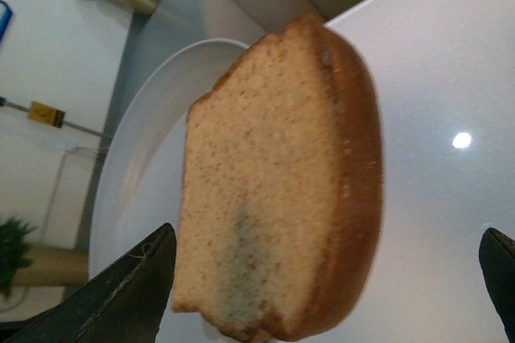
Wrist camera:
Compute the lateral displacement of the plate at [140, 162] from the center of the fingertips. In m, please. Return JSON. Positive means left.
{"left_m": 0.129}

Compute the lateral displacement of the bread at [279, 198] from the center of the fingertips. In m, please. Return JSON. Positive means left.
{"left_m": 0.014}

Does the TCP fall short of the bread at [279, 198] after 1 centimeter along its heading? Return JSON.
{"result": true}

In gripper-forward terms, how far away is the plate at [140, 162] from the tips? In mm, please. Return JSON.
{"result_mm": 168}

